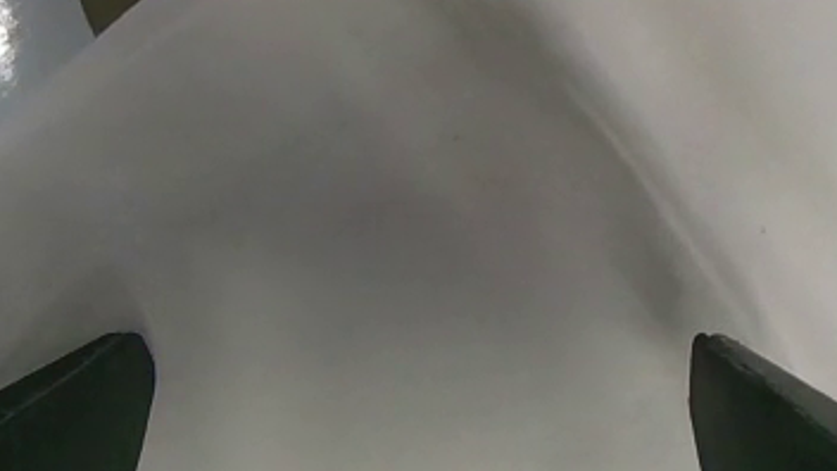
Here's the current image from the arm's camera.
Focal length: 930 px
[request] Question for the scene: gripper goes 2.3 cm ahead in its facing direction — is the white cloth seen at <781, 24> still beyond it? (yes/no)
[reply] yes
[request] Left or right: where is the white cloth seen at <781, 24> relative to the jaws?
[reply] right
